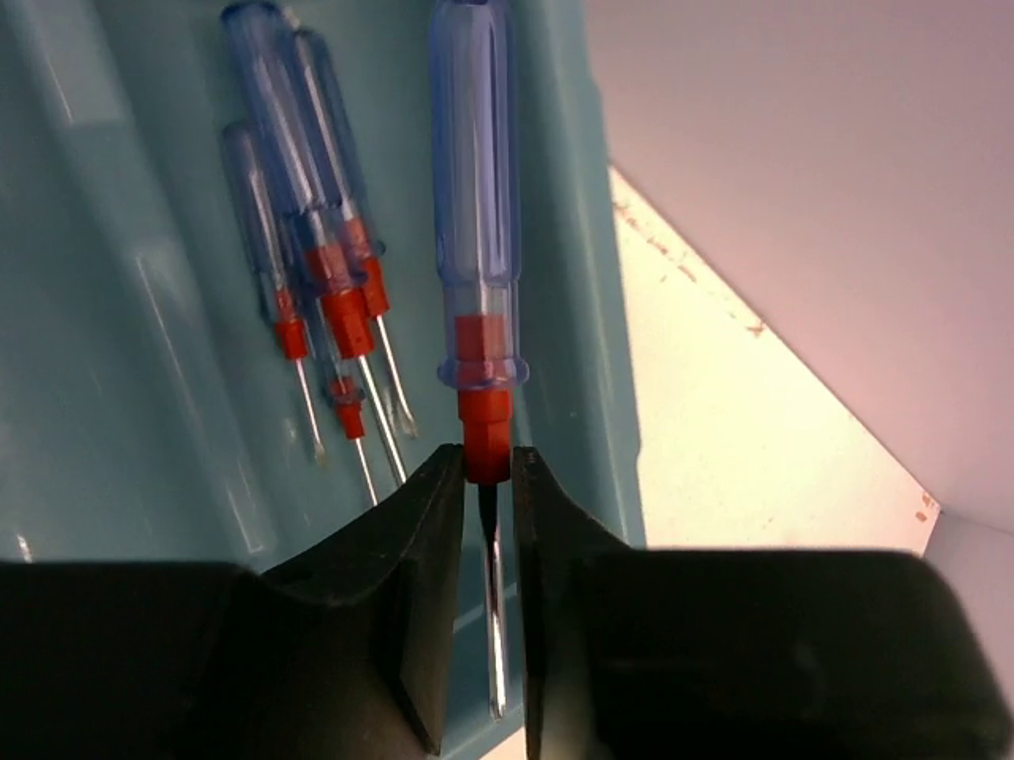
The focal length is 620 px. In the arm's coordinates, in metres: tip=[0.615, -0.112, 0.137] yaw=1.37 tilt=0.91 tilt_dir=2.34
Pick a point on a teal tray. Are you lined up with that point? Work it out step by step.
Teal tray: at (152, 439)
Spot straight below the gripper: (323, 388)
Error right in the image ≈ -0.062 m
Error up in the image ≈ -0.008 m
Image right, in the arm's axes = (cos(yaw), sin(yaw)) = (cos(1.37), sin(1.37)) = (0.199, 0.980)
Image up, in the arm's axes = (-sin(yaw), cos(yaw)) = (-0.980, 0.199)
Move = error right · image right + error up · image up = -0.062 · (0.199, 0.980) + (-0.008) · (-0.980, 0.199) = (-0.004, -0.062) m
Goal = tip + move = (0.615, -0.112) + (-0.004, -0.062) = (0.611, -0.174) m
Distance to move = √((-0.004)² + (-0.062)²) = 0.062 m
Lined up (within 0.02 m)? 0.062 ≥ 0.02, so no
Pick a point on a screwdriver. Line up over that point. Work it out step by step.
Screwdriver: at (484, 364)
Spot straight below the gripper: (323, 388)
Error right in the image ≈ -0.010 m, after correcting for the viewing angle (in raw pixels, the point is right of the landing spot)
Error up in the image ≈ 0.024 m
Image right, in the arm's axes = (cos(yaw), sin(yaw)) = (cos(1.37), sin(1.37)) = (0.199, 0.980)
Image up, in the arm's axes = (-sin(yaw), cos(yaw)) = (-0.980, 0.199)
Move = error right · image right + error up · image up = -0.010 · (0.199, 0.980) + 0.024 · (-0.980, 0.199) = (-0.026, -0.005) m
Goal = tip + move = (0.615, -0.112) + (-0.026, -0.005) = (0.589, -0.117) m
Distance to move = √((-0.026)² + (-0.005)²) = 0.026 m
Lined up to begin with (within 0.02 m)? 0.026 ≥ 0.02, so no
